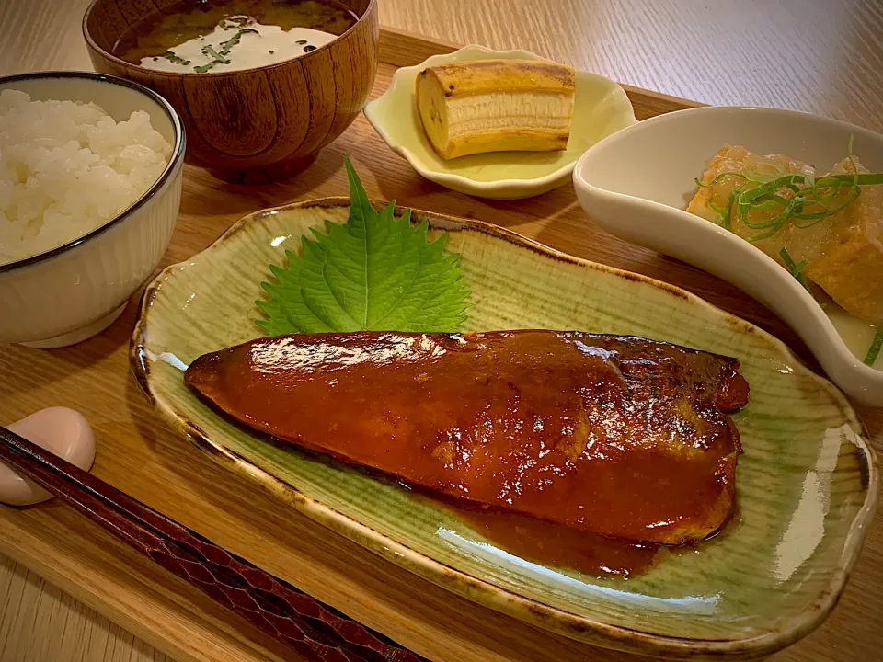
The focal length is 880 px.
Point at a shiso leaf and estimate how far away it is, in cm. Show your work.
Pixel: (366, 276)
Opposite edges: (261, 285), (460, 268)
Apparent size = sqrt((460 - 261)**2 + (285 - 268)**2) = 200 px
Real size ~ 7.1 cm
Depth = focal length * real size / apparent size = 880 * 7.1 / 200 = 31.2 cm
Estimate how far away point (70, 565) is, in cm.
25.5
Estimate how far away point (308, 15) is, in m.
0.359
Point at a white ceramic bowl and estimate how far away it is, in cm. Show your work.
Pixel: (498, 166)
Opposite edges: (371, 124), (634, 122)
Apparent size = sqrt((634 - 371)**2 + (124 - 122)**2) = 263 px
Real size ~ 11.2 cm
Depth = focal length * real size / apparent size = 880 * 11.2 / 263 = 37.5 cm
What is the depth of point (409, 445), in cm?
26.0
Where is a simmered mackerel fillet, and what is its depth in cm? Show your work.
Pixel: (507, 418)
Opposite edges: (189, 372), (737, 455)
Apparent size = sqrt((737 - 189)**2 + (455 - 372)**2) = 554 px
Real size ~ 16.6 cm
Depth = focal length * real size / apparent size = 880 * 16.6 / 554 = 26.4 cm
